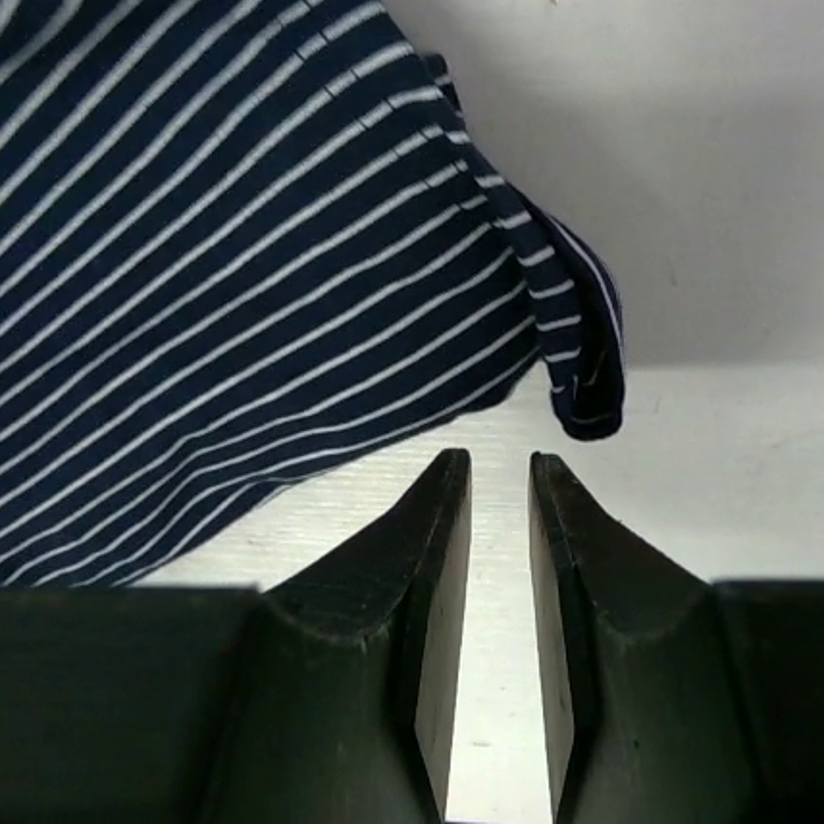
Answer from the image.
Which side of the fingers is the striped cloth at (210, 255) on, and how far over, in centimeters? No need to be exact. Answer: Left by 6 centimeters.
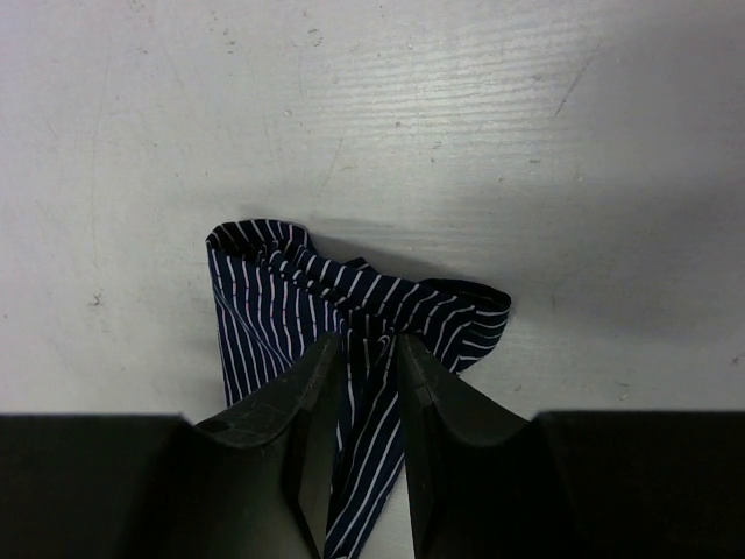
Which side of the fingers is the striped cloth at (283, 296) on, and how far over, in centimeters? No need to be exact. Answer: Left by 3 centimeters.
